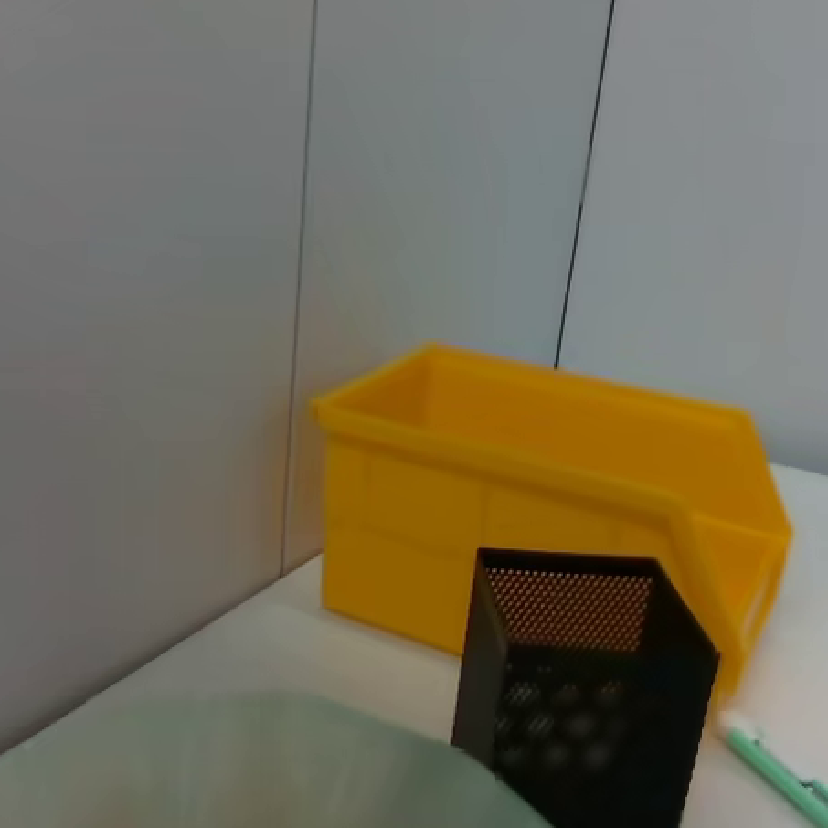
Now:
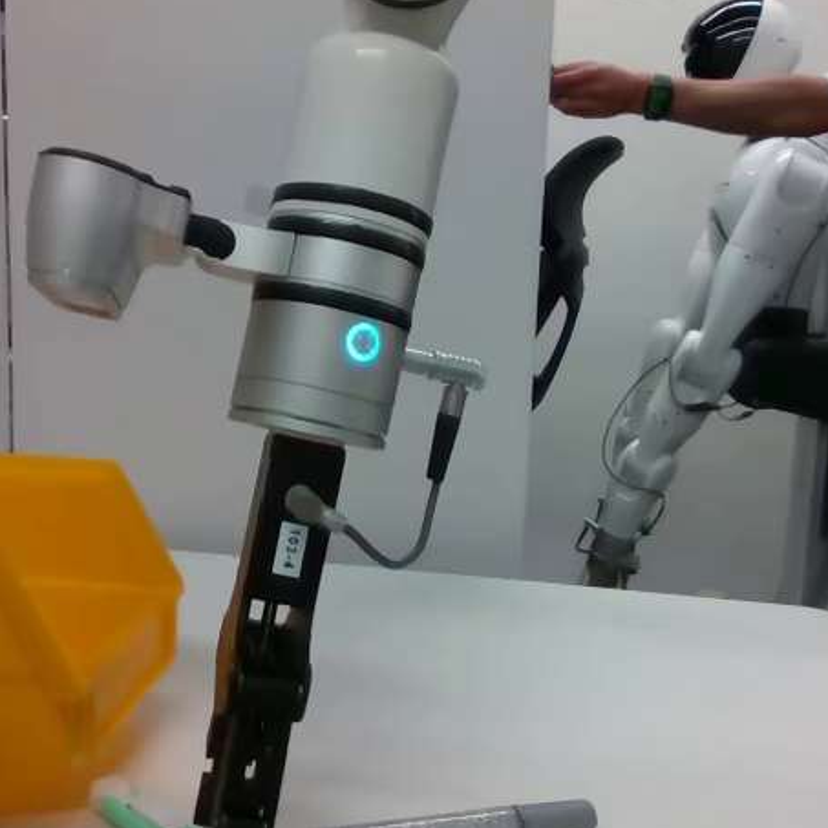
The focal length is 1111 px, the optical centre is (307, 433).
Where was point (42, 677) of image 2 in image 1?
[703, 627]
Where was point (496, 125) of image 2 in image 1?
out of view
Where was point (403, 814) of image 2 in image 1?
out of view
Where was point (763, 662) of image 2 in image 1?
out of view
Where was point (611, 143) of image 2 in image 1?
out of view
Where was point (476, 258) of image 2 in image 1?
out of view
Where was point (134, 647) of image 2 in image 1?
[761, 597]
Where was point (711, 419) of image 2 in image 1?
out of view
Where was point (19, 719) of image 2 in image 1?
hidden
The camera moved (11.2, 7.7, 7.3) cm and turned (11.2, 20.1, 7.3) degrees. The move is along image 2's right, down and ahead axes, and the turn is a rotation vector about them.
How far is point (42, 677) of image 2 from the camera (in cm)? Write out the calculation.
Same point in image 1: (703, 627)
Lens distortion: small
Without the rotation = (703, 627) rotated by (-11.2, -20.1, -7.3) degrees = (341, 815)
Parallax in x = 341 − 42 = 299 px
Pixels from centre = 341 − 307 = 34 px
Depth = (focal length × move right − pixels from centre × move ahead) / parallax = (1111 × 11.2 − 34 × 7.3) / 299 = (12443.2 − 248.2) / 299 = 12195 / 299 = 40.8 cm
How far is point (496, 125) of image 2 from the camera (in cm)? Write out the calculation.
Same point in image 1: out of view, so can't triangulate
Depth ≈ 79.5 cm
